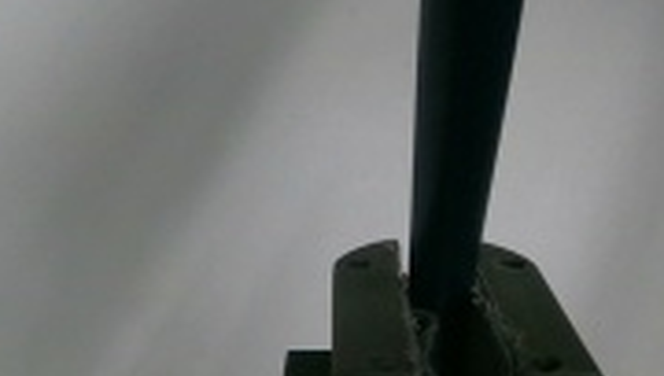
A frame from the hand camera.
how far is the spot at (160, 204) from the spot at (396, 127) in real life 6.1 cm
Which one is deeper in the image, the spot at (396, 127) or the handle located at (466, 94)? The spot at (396, 127)
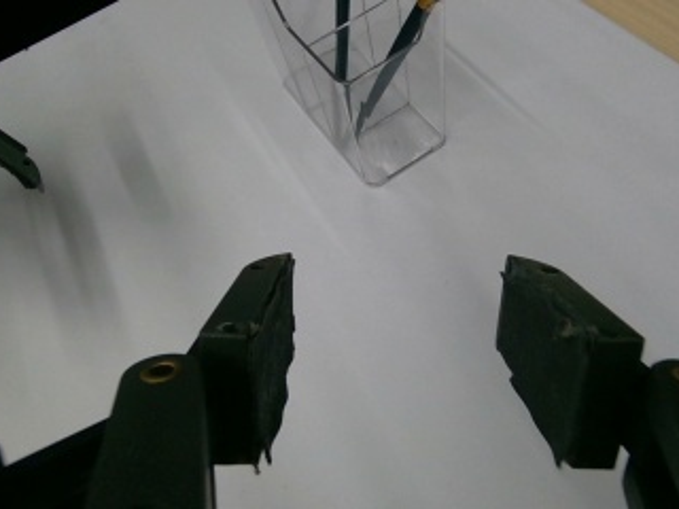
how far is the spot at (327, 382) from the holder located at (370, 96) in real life 14.4 cm
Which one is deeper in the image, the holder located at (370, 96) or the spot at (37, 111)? The spot at (37, 111)
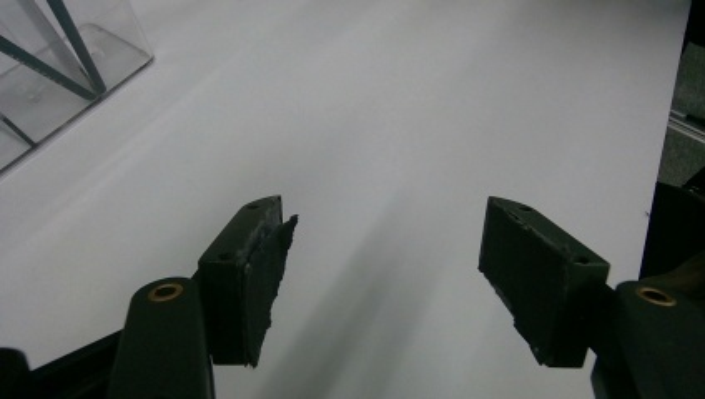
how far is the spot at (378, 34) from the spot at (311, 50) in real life 5.1 cm
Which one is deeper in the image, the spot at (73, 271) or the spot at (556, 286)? The spot at (73, 271)
